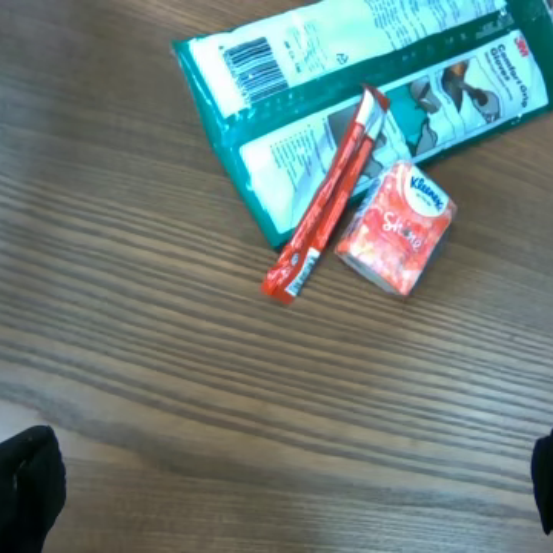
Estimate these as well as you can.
Camera's-eye view: which sideways move, right or left, would carry the gripper clear of the green packet at (469, 63)?
Answer: left
With the gripper at the image centre, which of its sides is more likely to bump the green packet at (469, 63), right or left?
Answer: right
